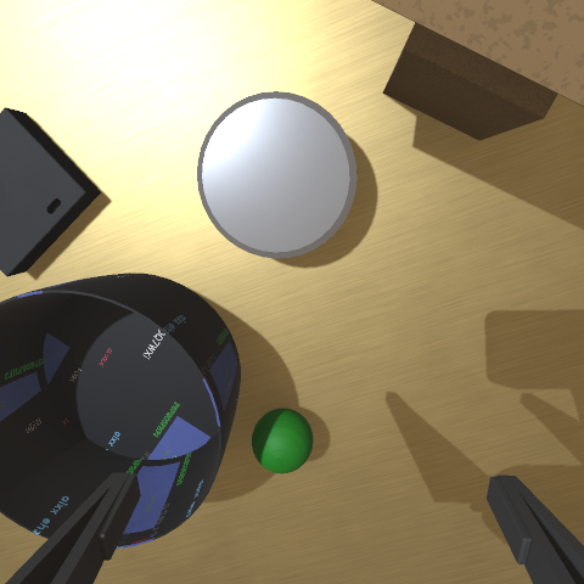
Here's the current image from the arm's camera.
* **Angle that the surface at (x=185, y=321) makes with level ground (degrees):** 87
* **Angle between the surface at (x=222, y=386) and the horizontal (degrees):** 87
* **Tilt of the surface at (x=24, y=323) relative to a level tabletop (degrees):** 84
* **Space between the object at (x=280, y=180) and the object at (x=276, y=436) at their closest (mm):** 100
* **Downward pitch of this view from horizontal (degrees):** 75
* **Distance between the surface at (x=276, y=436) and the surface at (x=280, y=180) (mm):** 149
